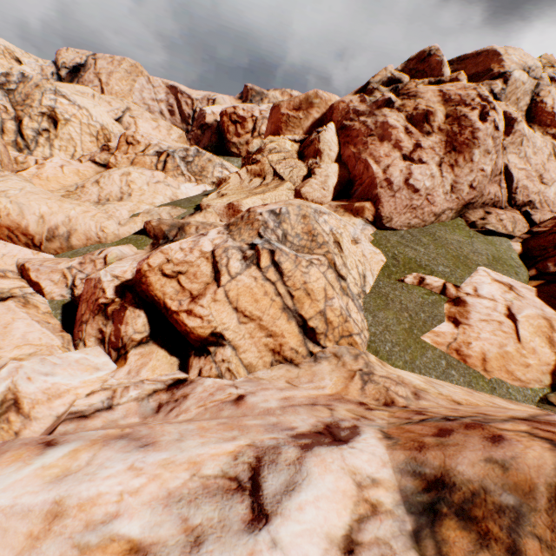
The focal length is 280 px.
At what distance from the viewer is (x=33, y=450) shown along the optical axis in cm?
238

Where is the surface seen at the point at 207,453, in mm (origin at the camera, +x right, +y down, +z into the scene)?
(-652, 1612, 2561)

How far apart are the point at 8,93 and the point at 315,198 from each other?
156 feet

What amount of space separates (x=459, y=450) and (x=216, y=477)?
2277 mm

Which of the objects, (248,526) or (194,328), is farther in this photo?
(194,328)

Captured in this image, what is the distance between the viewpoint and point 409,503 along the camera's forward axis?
2383 millimetres

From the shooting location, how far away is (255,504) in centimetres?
213

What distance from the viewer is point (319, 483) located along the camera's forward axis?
2.40 meters

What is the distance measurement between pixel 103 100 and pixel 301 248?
2609 inches

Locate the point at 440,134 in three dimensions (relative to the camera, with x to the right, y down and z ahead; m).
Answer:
(6.52, -5.76, 11.13)

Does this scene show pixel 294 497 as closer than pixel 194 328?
Yes

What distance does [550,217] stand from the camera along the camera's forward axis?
461 inches

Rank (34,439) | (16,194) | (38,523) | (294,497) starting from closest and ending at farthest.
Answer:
(38,523), (294,497), (34,439), (16,194)

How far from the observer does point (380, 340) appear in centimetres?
771

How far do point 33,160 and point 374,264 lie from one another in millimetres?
34805

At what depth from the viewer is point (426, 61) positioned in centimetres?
1495

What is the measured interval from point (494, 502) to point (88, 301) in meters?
8.49

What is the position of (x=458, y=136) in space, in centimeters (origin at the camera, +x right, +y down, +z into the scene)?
(698, -547, 1077)

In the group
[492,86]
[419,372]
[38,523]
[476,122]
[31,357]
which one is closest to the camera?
[38,523]

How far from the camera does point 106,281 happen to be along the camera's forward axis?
7.27 meters

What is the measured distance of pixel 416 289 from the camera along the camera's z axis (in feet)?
28.7

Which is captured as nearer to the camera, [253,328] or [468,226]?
[253,328]

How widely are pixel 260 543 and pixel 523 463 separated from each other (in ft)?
7.52
